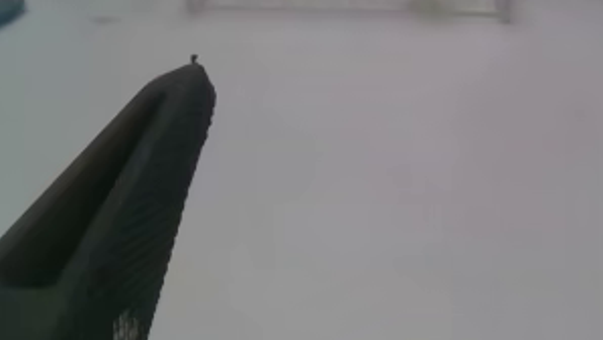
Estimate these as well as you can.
How far away from the viewer does the point at (280, 136) sit? No need to be exact.
Answer: 15 in
How far into the scene is the point at (573, 276), counting from the camera? No need to be exact.
Answer: 12 in
Please compare the point at (23, 126) and the point at (253, 191) and say which is nearer to the camera.
Answer: the point at (253, 191)
Compared with the point at (187, 318), is the point at (9, 71) closer to the camera?
Answer: no
